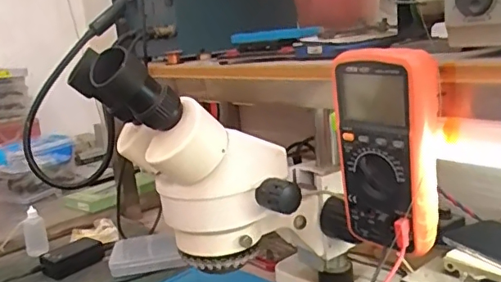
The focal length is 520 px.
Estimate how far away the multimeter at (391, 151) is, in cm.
47.1
